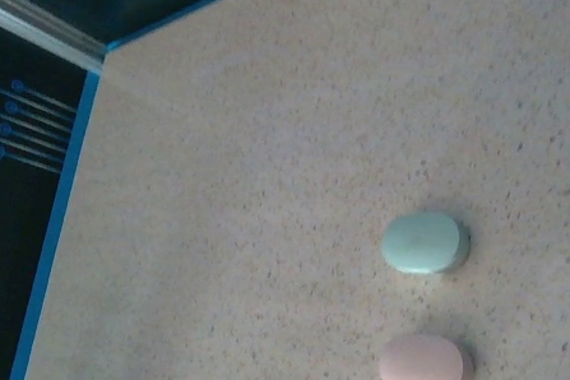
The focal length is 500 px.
Input: Need the mint case @ (422, 242)'s length. Give it in mm.
Output: about 60 millimeters
Input: Does the mint case @ (422, 242) measure wider than 90 millimeters across? Reply YES or NO.
Output: NO
Input: Along the viewing direction, how far away is the mint case @ (422, 242)? Give it in mm.
Output: about 338 millimeters
